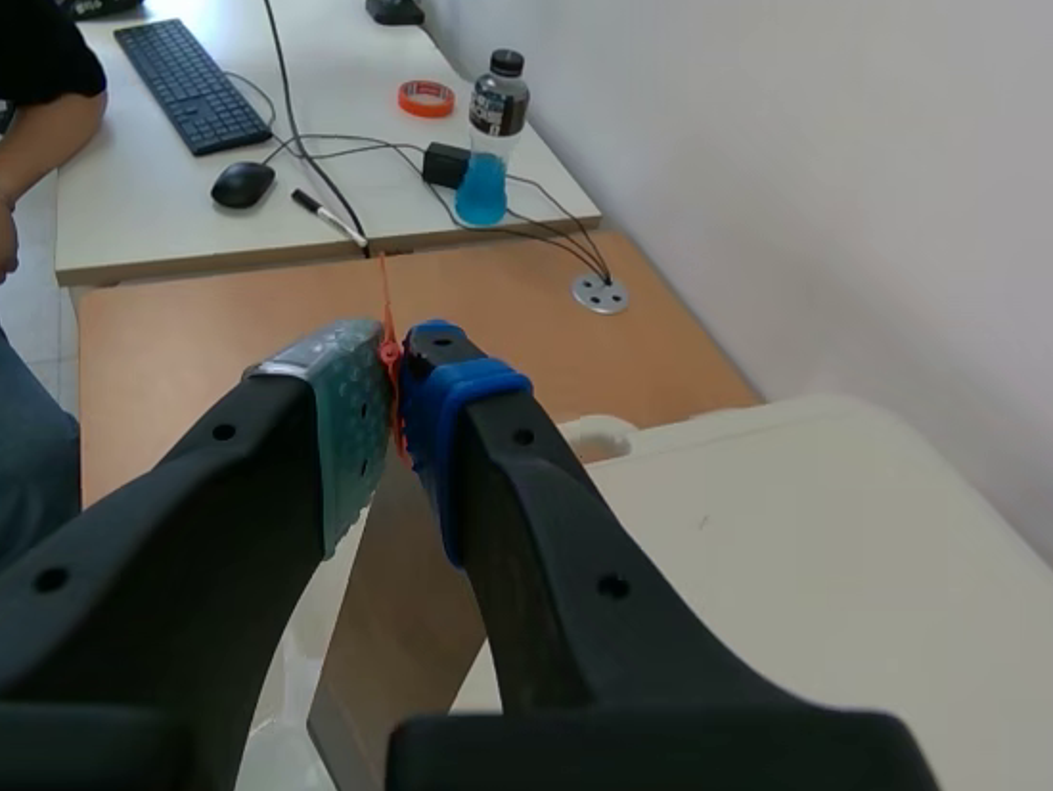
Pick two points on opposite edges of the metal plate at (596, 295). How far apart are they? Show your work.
Physical span ≈ 7.4 cm
Edges: (572, 286), (629, 303)
Span in the image = sqrt((629 - 572)^2 + (303 - 286)^2) = 59 px
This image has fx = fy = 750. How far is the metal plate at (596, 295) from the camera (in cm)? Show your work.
Depth = focal length * physical span / span in the image = 750 * 7.4 / 59 = 94.1 cm
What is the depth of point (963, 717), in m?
0.378
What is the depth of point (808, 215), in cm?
75.3
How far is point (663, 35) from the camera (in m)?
0.911
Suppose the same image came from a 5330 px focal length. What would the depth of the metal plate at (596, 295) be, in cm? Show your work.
Depth = focal length * physical span / span in the image = 5330 * 7.4 / 59 = 668.5 cm
